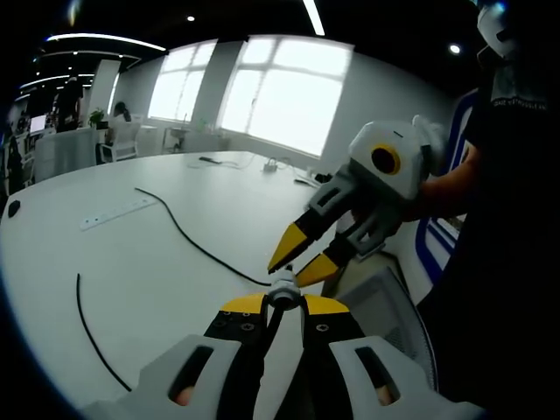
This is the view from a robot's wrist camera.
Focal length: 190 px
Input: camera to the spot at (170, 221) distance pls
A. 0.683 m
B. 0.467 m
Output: B.
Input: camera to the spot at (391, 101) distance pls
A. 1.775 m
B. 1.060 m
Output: A.
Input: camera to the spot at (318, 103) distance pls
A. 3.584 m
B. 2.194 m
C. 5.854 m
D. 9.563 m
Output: B.
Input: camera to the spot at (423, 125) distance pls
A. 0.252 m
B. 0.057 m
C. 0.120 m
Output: C.
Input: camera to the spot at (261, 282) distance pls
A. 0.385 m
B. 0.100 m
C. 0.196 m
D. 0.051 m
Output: A.
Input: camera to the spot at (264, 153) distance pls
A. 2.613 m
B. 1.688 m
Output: A.
